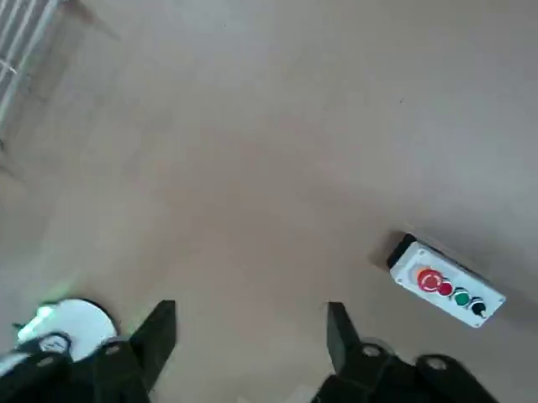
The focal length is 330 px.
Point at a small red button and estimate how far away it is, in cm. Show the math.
Position in the image: (430, 279)
Edges: (418, 274), (440, 285)
Size in pixels = √((440 − 418)² + (285 − 274)²) = 25 px
Actual size ≈ 3.7 cm
Distance = focal length × actual size / size in pixels = 330 × 3.7 / 25 = 48.8 cm
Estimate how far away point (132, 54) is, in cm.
52.8
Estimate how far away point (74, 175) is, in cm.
59.9
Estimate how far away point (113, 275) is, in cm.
65.3
